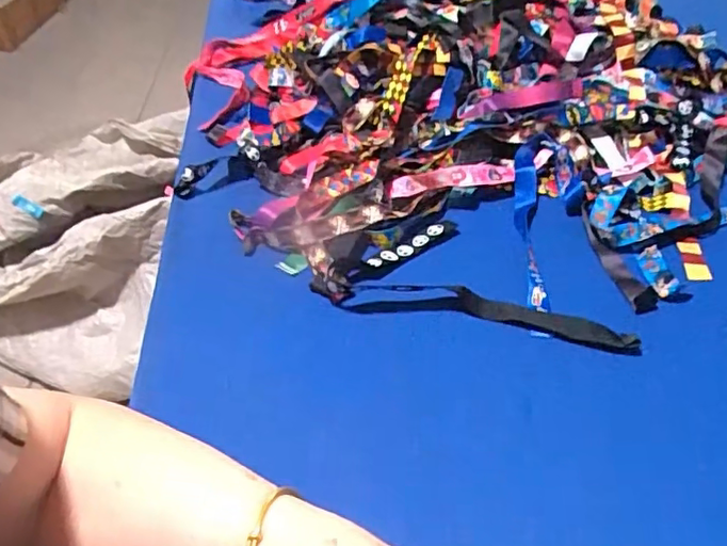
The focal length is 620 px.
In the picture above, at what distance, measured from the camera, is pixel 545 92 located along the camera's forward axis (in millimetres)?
676

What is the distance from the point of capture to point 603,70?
685 millimetres

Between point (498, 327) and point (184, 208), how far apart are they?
1.032 ft

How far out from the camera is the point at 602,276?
1.782ft

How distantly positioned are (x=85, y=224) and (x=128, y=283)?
0.16m

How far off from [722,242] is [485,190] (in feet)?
0.73

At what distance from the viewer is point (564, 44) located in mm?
701

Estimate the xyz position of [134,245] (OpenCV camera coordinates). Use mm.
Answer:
(-446, -53, 1205)

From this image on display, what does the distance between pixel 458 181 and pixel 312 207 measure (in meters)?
0.14

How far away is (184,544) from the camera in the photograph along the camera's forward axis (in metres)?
0.32

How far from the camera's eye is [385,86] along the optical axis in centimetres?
65.9

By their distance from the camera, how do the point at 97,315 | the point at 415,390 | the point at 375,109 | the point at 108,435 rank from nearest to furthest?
the point at 108,435
the point at 415,390
the point at 375,109
the point at 97,315

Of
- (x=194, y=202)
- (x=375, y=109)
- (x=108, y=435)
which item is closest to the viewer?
(x=108, y=435)

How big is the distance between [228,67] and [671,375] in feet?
1.92

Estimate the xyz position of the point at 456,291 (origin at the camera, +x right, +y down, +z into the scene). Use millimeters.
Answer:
(79, 16, 522)

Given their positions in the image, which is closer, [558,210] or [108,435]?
[108,435]

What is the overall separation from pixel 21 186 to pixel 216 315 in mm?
1101

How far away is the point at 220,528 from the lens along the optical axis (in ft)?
1.04

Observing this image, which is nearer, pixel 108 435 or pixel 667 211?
pixel 108 435

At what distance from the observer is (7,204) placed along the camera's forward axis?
1367 millimetres

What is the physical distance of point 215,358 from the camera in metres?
0.52

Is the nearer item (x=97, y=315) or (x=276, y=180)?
(x=276, y=180)

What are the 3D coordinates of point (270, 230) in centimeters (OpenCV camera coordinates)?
(-8.3, -3.8, 55.4)
